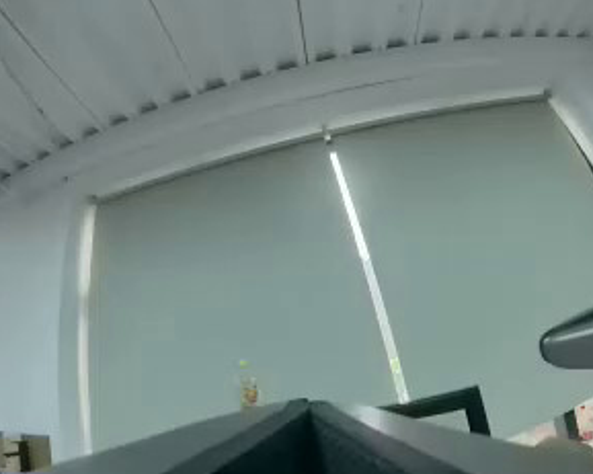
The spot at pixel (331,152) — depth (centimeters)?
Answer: 217 centimeters
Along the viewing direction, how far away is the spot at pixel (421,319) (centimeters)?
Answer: 163 centimeters
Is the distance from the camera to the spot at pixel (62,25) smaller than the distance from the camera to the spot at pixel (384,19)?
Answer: Yes
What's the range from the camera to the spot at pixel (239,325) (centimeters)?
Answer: 178 centimeters
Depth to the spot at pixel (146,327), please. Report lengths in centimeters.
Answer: 188 centimeters
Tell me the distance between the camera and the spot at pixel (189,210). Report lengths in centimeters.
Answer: 218 centimeters
